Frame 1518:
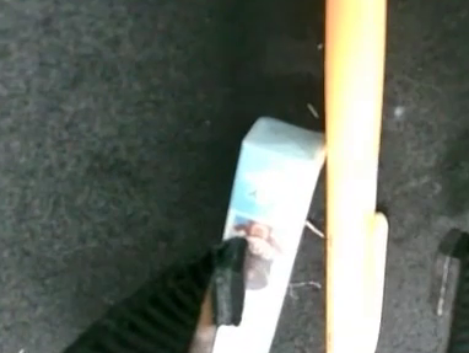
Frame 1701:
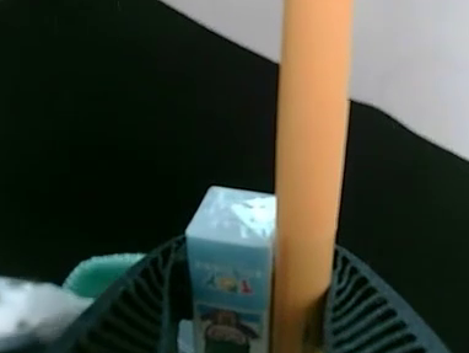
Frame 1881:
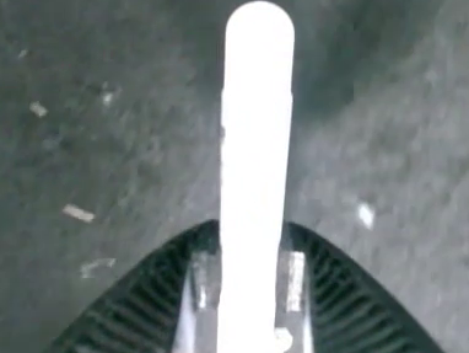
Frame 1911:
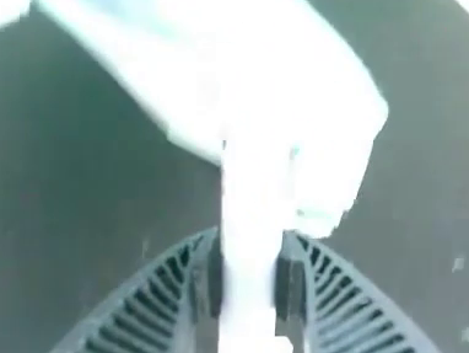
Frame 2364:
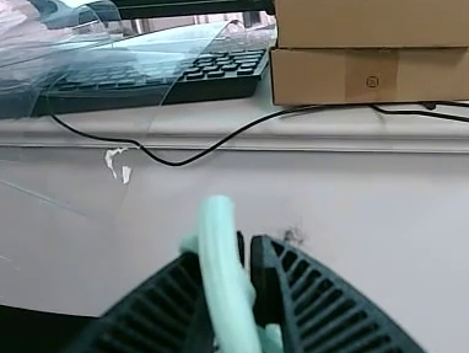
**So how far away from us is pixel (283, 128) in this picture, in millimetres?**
467 millimetres

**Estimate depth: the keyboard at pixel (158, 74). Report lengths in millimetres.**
549 millimetres

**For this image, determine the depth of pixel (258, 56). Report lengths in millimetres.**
548 millimetres

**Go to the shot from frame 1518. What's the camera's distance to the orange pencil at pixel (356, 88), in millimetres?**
110 millimetres

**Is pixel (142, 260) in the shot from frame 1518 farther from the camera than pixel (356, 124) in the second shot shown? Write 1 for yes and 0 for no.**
0

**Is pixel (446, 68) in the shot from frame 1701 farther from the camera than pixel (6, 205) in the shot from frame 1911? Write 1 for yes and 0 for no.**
1

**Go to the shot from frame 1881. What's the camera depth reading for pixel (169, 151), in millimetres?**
158 millimetres

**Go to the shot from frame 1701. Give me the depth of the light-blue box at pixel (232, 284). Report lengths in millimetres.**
116 millimetres

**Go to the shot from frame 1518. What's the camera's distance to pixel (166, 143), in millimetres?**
136 millimetres

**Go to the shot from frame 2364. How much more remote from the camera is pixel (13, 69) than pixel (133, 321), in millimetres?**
524 millimetres

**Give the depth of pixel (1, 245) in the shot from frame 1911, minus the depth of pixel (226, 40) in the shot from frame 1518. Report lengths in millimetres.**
210 millimetres

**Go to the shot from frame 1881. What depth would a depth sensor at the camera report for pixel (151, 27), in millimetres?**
142 millimetres

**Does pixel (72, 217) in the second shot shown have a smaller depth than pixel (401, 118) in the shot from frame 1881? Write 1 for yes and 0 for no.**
0

